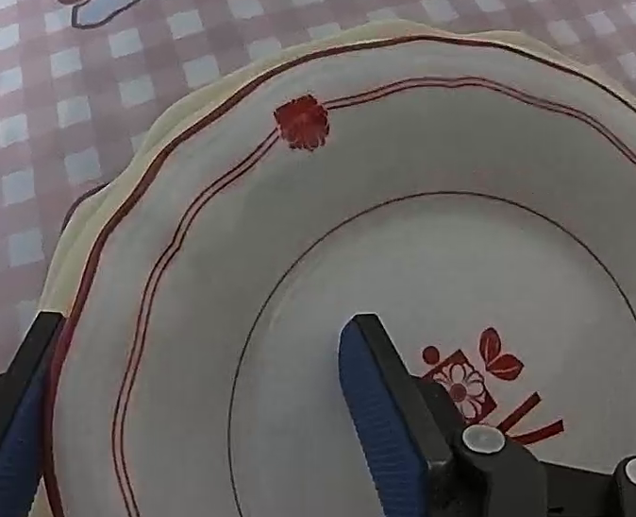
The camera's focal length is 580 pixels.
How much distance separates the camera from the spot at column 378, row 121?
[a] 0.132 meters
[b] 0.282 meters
a
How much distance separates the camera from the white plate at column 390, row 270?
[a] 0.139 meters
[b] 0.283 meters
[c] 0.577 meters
a
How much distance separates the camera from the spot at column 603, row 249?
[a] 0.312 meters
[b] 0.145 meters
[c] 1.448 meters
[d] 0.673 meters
b
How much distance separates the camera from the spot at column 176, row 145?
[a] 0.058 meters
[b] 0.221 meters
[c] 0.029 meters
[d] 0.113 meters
d
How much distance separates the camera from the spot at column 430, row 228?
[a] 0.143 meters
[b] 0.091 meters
a
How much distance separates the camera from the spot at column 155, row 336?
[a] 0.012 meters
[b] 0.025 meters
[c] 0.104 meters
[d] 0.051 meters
c
